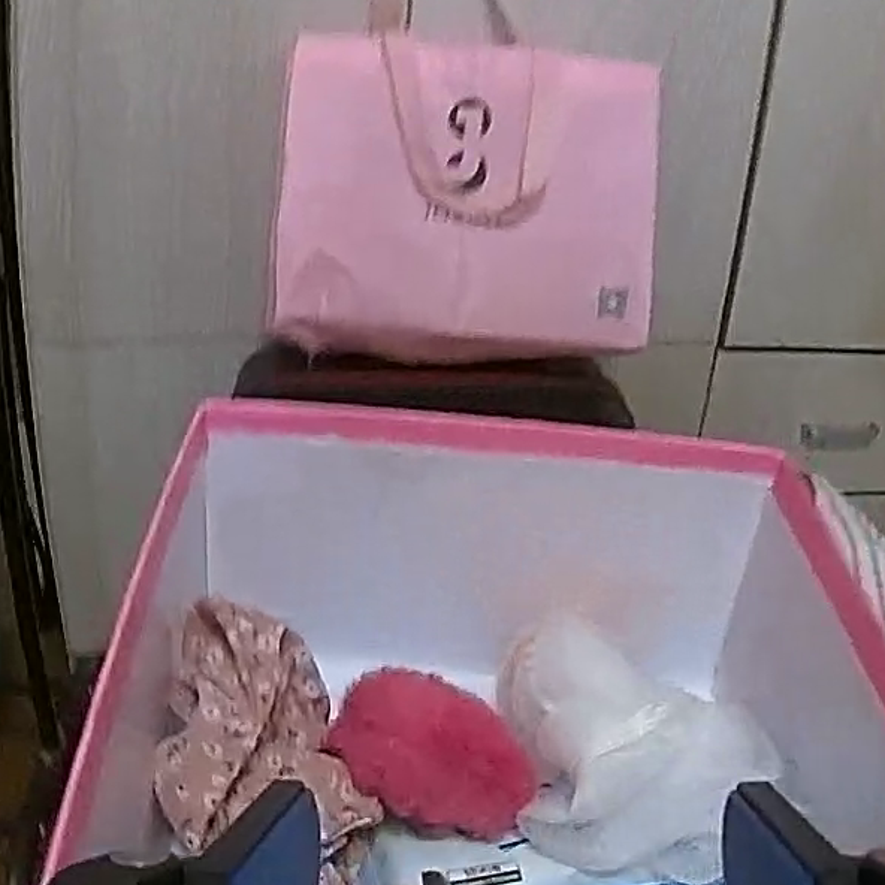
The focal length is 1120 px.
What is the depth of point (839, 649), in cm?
31.9
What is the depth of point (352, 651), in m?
0.409
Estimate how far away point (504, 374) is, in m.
0.962
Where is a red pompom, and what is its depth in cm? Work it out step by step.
Position in the image: (426, 745)
Edge pixels: (343, 703), (524, 805)
Apparent span = sqrt((524 - 343)^2 + (805 - 703)^2) = 208 px
Actual span: about 6.0 cm
Distance from the camera = focal length * actual span / apparent span = 1120 * 6.0 / 208 = 32.3 cm
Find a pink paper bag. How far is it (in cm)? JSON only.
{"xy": [468, 198], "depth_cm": 87.3}
